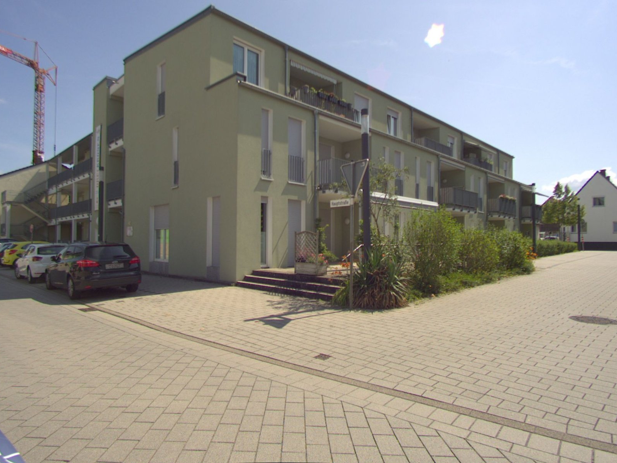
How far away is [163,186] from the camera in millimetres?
15441

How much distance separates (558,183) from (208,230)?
35.8 m

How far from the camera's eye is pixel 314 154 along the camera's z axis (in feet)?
47.5

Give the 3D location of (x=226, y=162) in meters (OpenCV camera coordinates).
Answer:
(-2.68, -2.17, 12.36)

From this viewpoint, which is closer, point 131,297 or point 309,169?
point 131,297

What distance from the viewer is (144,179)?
16.7 meters

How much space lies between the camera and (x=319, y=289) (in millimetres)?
9833

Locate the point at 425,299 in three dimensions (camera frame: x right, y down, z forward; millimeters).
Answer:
(2874, 1632, 9694)

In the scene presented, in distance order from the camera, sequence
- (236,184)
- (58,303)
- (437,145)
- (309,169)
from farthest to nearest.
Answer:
(437,145) > (309,169) > (236,184) > (58,303)

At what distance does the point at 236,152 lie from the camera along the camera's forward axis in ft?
39.4

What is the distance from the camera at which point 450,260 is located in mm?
10727

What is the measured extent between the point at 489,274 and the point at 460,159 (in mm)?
17340

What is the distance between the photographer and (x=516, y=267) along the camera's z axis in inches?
616

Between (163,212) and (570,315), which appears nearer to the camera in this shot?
(570,315)

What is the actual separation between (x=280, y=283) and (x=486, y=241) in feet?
23.4

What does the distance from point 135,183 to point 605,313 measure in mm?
17158

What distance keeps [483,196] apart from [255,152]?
1993cm

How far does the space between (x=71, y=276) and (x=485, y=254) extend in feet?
42.8

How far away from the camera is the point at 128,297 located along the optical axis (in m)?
10.3

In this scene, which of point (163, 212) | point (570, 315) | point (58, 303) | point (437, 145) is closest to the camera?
point (570, 315)

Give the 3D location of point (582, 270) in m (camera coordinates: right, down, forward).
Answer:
(11.99, 1.67, 17.66)

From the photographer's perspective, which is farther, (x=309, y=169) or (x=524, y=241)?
(x=524, y=241)

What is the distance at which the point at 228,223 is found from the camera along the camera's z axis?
1216cm
